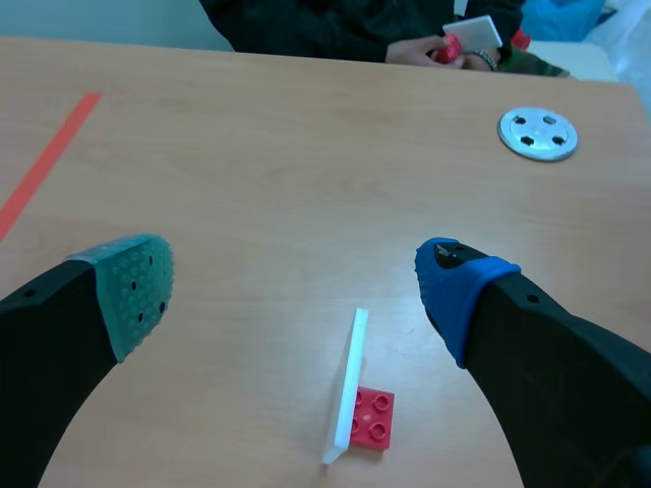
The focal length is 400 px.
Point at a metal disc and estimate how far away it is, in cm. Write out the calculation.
Pixel: (538, 133)
Edges: (497, 123), (575, 143)
Span in the image = √((575 − 497)² + (143 − 123)²) = 81 px
Actual span ≈ 7.6 cm
Distance from the camera = focal length × actual span ÷ span in the image = 400 × 7.6 ÷ 81 = 37.5 cm
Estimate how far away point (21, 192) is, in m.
0.356
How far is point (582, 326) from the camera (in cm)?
7.3
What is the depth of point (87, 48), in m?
0.477
